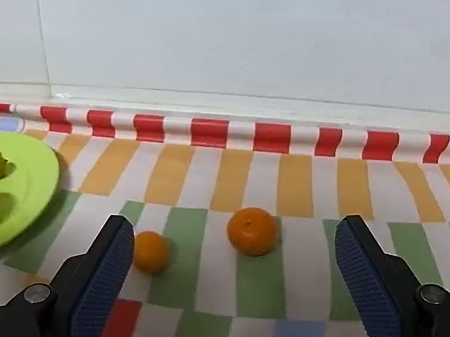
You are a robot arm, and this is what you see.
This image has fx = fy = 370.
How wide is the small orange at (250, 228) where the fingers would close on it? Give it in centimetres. ~4.1 centimetres
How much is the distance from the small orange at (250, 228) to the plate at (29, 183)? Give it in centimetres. ~24.5 centimetres
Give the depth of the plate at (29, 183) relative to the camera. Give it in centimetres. ~35.0 centimetres
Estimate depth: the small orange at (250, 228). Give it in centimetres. ~29.0 centimetres
